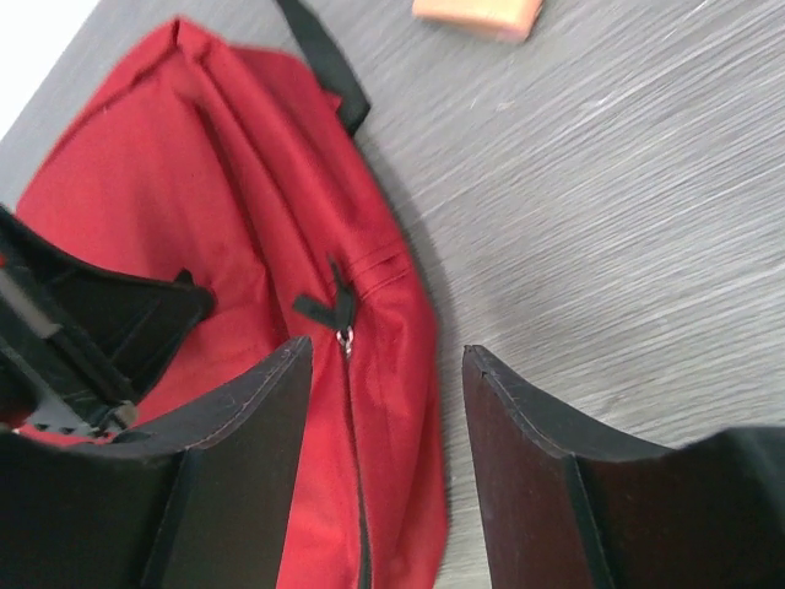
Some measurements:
Query: Assuming x increases rightward, does the red fabric at pixel column 211, row 162 have a smaller x-coordinate than the image's centre pixel?
Result: yes
Query: With pixel x increasing to the right, is the image centre's x minus the red fabric at pixel column 211, row 162's x-coordinate negative or positive?
Result: positive
